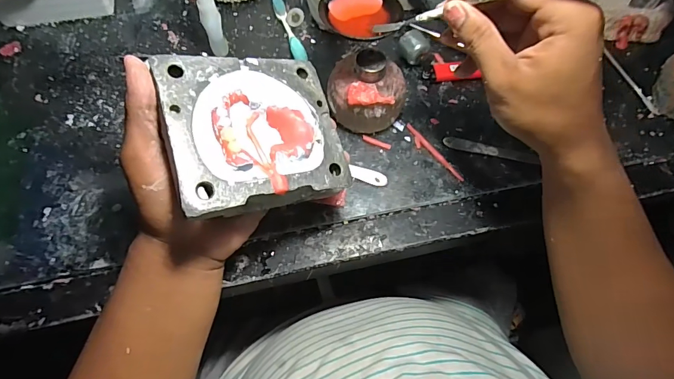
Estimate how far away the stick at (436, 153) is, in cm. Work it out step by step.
Edge pixels: (405, 125), (463, 181)
Real span ≈ 8.1 cm
Span in the image = sqrt((463 - 405)^2 + (181 - 125)^2) = 81 px
Focal length ≈ 400 px
Distance = focal length * real span / span in the image = 400 * 8.1 / 81 = 40.0 cm
